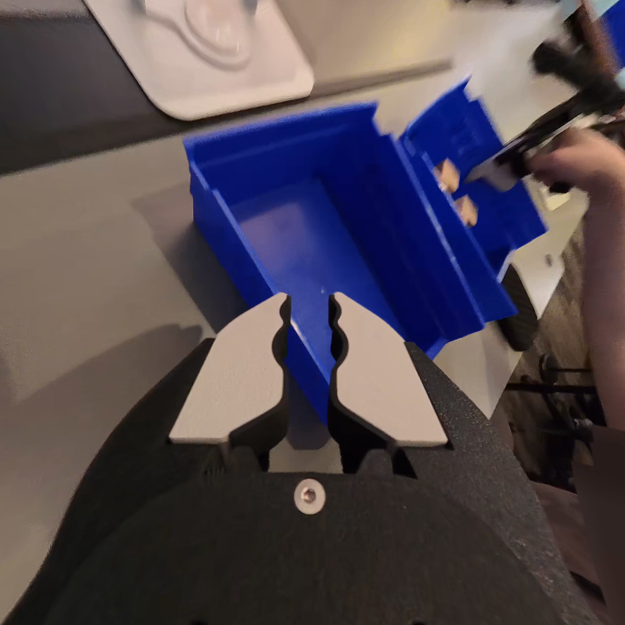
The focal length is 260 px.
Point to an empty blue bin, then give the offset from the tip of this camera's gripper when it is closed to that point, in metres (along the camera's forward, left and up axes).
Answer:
(372, 209), offset (0.184, -0.076, 0.121)

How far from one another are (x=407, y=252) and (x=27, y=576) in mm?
423

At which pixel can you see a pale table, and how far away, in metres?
(84,270), 0.214 metres

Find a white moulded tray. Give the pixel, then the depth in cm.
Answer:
(209,50), 28.7 cm

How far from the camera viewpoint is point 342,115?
25.1 cm

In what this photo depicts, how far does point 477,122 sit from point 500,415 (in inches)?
25.58

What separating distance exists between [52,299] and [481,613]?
0.928ft

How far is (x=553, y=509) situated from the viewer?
1.230 feet

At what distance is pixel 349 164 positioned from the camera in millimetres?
319

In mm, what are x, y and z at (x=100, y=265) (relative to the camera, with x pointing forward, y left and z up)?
(220, 178, 39)

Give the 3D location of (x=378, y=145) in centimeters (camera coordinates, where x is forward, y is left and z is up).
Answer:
(28.6, -7.2, 18.2)

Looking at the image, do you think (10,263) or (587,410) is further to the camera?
(587,410)

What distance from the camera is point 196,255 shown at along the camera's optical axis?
0.849 ft

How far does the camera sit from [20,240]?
7.78 inches

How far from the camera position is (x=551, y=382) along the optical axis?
2066mm

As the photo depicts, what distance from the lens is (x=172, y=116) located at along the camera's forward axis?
0.873 feet

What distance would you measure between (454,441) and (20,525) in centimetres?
28.1

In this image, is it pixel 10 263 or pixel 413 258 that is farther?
pixel 413 258

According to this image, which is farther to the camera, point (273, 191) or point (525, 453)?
point (525, 453)

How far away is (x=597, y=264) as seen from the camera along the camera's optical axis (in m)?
0.367
